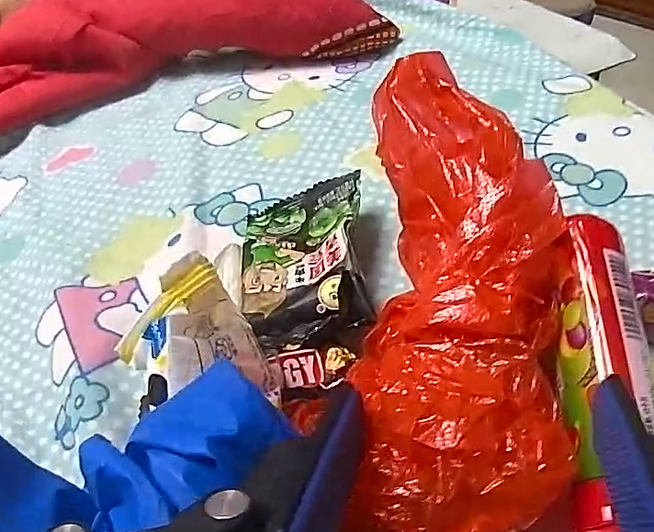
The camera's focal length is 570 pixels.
The camera depth at the surface at (589, 230) is 14.5 centimeters.
The camera depth at the surface at (197, 43) is 34.6 centimeters.
The camera depth at the surface at (84, 161) is 29.8 centimeters.
The camera depth at the surface at (103, 492) is 10.7 centimeters.
The camera depth at the surface at (460, 253) is 13.5 centimeters.
The camera depth at the surface at (515, 69) is 31.0 centimeters.
